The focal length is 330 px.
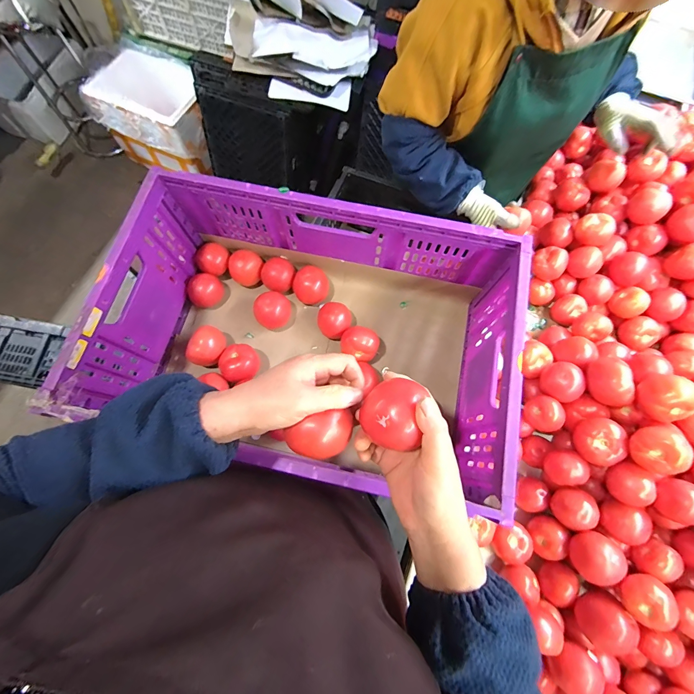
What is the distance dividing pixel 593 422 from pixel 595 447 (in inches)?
1.68

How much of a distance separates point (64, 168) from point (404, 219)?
2.259 meters

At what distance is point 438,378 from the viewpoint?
63.8 centimetres

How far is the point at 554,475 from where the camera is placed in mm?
595

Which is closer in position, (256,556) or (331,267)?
(256,556)

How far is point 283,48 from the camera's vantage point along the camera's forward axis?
110.0cm

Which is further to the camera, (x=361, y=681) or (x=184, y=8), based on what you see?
(x=184, y=8)

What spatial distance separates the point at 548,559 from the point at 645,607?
0.126 metres

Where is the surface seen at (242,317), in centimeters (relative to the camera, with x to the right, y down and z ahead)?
(-21.2, -5.9, 67.3)

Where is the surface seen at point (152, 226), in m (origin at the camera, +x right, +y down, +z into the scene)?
(-0.310, -0.193, 0.530)

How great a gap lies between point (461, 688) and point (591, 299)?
2.362 ft

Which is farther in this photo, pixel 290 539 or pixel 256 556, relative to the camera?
pixel 290 539

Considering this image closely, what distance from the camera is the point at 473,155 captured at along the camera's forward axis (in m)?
0.658

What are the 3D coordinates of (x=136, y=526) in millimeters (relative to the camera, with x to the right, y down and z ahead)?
(-139, 119, 220)

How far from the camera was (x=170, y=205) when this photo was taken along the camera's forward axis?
559 mm

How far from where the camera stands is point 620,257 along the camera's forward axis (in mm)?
676

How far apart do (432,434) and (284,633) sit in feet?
0.535

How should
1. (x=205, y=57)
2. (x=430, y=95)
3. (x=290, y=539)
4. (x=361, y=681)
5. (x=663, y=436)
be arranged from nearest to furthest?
(x=361, y=681)
(x=290, y=539)
(x=663, y=436)
(x=430, y=95)
(x=205, y=57)

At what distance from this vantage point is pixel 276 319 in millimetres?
643

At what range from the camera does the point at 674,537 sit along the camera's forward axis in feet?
1.779

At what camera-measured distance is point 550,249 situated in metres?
0.690

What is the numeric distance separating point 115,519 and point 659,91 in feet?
4.489

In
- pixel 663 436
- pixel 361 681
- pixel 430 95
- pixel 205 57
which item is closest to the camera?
pixel 361 681
